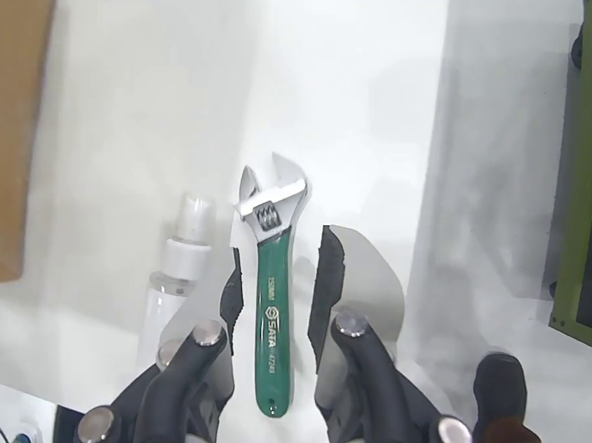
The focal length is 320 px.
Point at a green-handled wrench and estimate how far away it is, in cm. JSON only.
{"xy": [268, 210], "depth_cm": 18.3}
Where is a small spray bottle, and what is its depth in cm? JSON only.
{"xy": [186, 249], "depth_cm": 17.9}
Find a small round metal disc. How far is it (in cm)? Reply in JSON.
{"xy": [98, 420], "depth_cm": 6.9}
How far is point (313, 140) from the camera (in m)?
0.18
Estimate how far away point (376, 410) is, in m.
0.07
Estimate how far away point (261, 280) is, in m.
0.18
